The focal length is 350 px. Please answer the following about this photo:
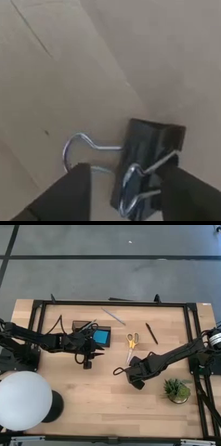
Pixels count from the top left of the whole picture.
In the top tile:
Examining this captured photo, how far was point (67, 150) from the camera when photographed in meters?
0.122

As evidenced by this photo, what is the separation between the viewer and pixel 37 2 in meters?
0.113

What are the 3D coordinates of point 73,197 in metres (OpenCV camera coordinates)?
(-0.008, 0.019, 0.076)

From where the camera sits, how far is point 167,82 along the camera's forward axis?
125mm

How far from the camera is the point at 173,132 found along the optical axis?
121mm

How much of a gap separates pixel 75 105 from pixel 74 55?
1.7 centimetres

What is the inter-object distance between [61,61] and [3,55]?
19 mm

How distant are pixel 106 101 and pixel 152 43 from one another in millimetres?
25

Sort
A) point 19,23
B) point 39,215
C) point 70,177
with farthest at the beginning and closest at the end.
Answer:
point 19,23 → point 70,177 → point 39,215

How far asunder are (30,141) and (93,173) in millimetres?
25

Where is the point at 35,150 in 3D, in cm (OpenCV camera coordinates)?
(-2.6, 1.4, 11.9)

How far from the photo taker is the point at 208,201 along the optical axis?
7.8 cm

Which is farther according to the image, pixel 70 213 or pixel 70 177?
pixel 70 177

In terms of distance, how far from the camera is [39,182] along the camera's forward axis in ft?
0.398

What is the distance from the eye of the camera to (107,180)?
0.126 meters

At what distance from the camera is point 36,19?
0.113m

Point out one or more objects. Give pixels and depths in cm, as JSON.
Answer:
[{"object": "black clip", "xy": [144, 171], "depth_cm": 11.9}]

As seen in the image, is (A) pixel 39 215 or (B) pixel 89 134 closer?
(A) pixel 39 215
